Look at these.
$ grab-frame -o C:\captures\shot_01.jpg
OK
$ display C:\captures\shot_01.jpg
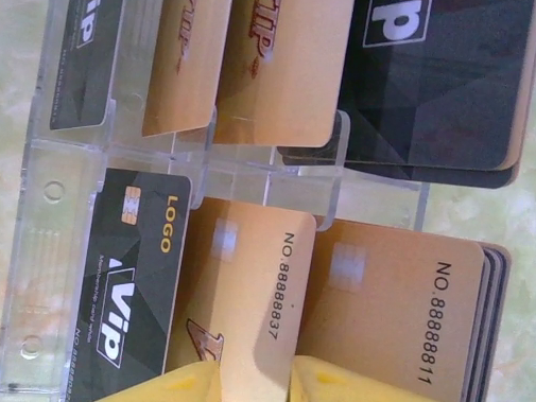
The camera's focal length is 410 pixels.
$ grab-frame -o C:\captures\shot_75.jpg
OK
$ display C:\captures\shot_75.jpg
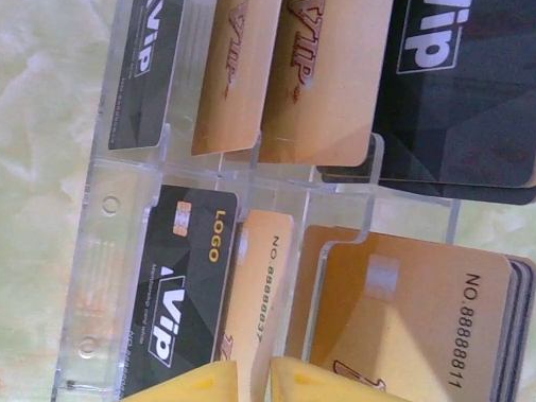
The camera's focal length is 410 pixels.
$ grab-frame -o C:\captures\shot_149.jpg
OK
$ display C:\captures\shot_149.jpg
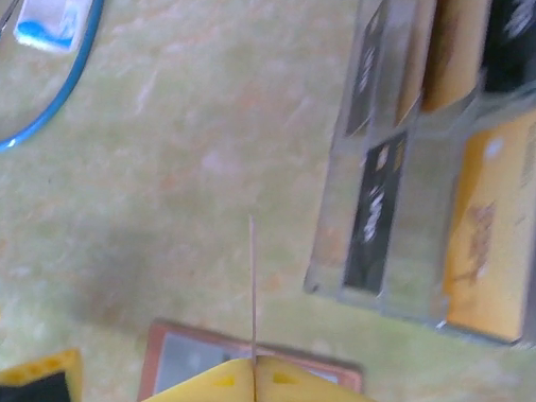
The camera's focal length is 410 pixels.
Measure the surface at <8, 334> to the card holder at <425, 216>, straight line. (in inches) approx 14.6 in
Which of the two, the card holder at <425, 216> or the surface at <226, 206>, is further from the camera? The surface at <226, 206> is the more distant one.
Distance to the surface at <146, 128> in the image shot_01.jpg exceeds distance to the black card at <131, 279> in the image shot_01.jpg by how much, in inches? 1.0 in.
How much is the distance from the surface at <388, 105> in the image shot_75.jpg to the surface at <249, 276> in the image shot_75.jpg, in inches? approx 2.3 in
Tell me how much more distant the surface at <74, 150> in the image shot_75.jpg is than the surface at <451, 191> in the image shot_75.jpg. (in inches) Around 2.8 in deeper.
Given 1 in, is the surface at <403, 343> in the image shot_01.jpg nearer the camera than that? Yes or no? no
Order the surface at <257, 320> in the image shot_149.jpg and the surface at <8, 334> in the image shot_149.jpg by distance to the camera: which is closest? Should be the surface at <257, 320> in the image shot_149.jpg.
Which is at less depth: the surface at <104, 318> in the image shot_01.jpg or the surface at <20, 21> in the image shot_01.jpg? The surface at <104, 318> in the image shot_01.jpg sits closer.
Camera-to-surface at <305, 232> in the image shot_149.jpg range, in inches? About 11.5 in.
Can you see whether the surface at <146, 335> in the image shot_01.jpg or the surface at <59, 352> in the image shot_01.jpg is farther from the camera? Probably the surface at <59, 352> in the image shot_01.jpg.
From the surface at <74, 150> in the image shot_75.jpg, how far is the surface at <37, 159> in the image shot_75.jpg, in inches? Estimated: 0.6 in.
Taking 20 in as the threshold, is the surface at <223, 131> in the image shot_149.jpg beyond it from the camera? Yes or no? no
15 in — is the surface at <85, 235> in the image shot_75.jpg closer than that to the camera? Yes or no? yes
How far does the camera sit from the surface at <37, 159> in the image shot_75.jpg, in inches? Close to 6.6 in.
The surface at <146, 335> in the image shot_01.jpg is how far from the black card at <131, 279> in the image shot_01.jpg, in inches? About 0.7 in, straight-line.
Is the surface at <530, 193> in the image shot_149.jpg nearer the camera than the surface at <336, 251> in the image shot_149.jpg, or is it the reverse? Looks like the surface at <530, 193> in the image shot_149.jpg.
